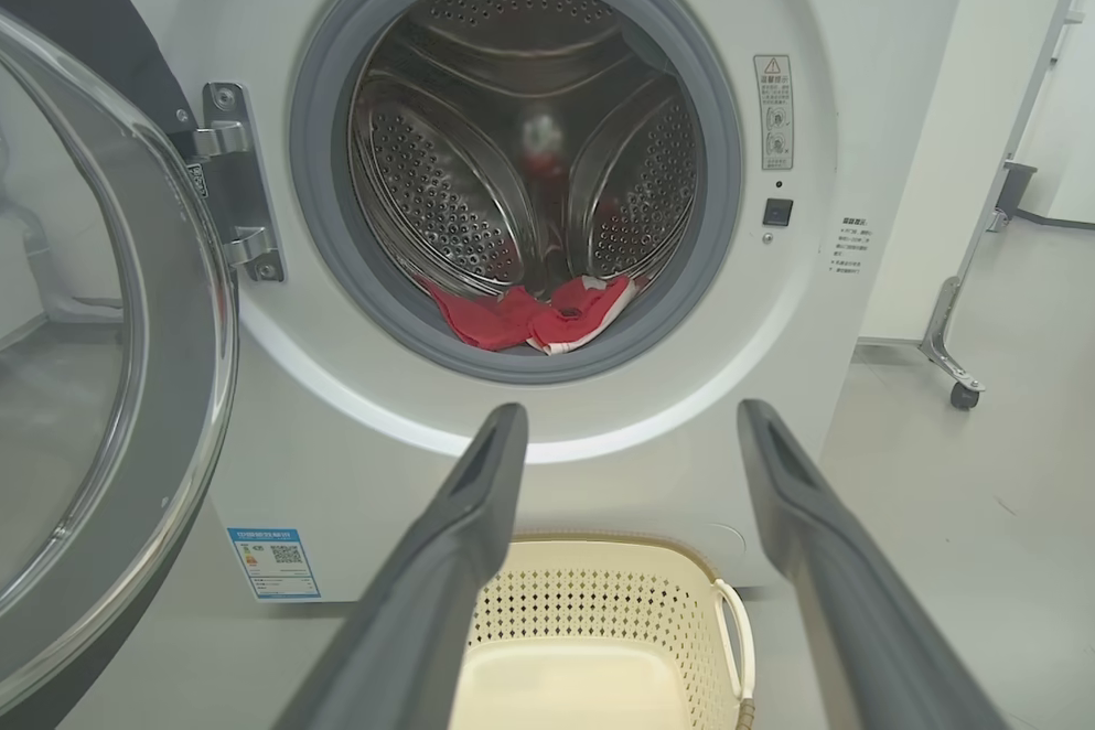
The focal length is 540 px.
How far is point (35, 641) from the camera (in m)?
0.187
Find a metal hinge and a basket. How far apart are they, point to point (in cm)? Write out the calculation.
Metal hinge: at (227, 174), depth ≈ 35.1 cm
Basket: at (600, 654), depth ≈ 53.5 cm
Offset across the image ≈ 49.3 cm
Depth offset = 53.5 − 35.1 = 18.4 cm
Distance = √(offset across the image² + depth offset²) = √(49.3² + 18.4²) = 52.6 cm
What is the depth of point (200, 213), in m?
0.227
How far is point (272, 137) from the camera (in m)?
0.355
